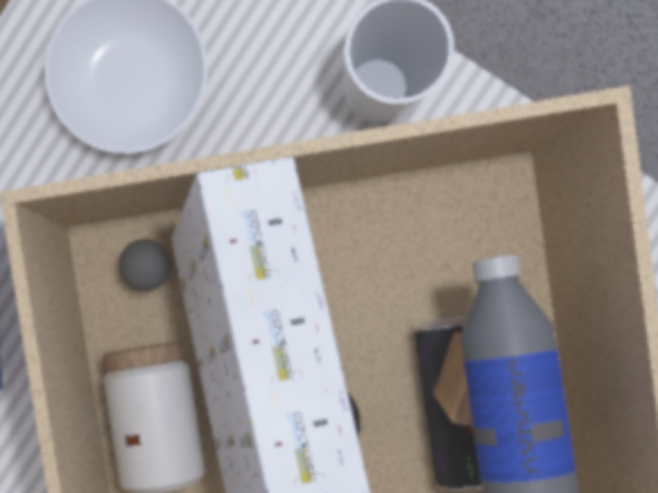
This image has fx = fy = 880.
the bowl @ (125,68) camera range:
734 mm
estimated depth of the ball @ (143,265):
683 mm
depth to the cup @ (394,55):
737 mm
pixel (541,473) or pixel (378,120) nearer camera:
pixel (541,473)
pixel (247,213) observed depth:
532 mm
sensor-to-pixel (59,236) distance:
684 mm
